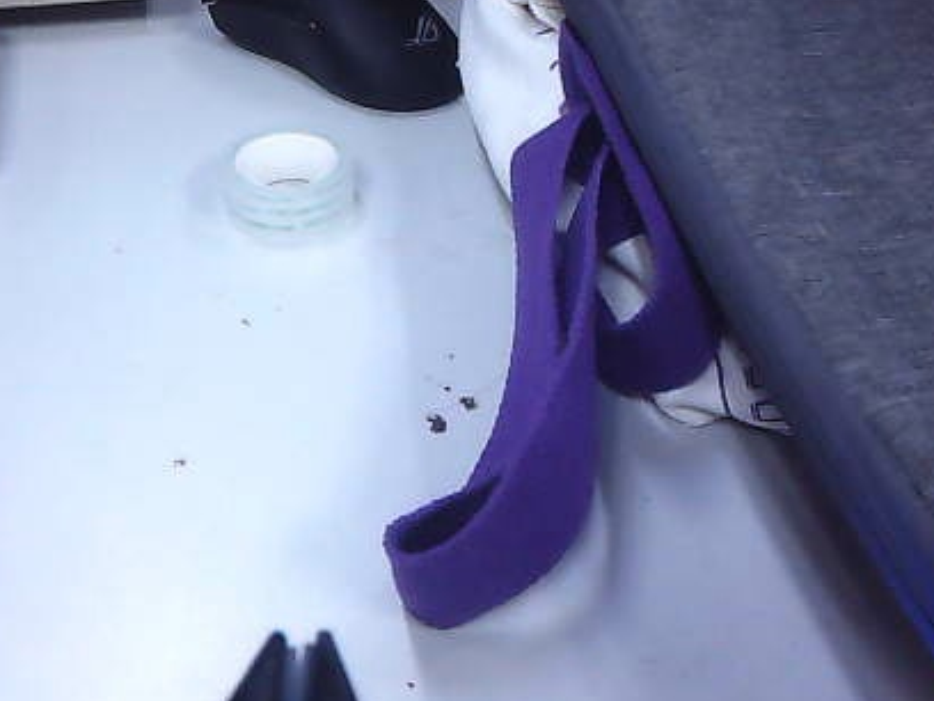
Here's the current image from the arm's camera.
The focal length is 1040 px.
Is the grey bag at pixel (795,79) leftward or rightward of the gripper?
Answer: Right
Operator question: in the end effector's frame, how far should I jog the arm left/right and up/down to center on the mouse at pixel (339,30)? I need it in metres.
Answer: Left: 0.021 m, down: 0.068 m
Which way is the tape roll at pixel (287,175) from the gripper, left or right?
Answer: Left
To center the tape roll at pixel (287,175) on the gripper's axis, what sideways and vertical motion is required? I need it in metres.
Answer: Left: 0.035 m, down: 0.091 m
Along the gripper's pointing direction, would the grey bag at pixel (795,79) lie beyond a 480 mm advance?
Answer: Nope
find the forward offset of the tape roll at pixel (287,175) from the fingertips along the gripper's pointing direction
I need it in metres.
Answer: Approx. 0.259 m
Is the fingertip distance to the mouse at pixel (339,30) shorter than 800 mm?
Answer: Yep
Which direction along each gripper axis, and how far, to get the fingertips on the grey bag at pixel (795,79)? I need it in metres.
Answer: Right: 0.111 m, down: 0.028 m, forward: 0.198 m
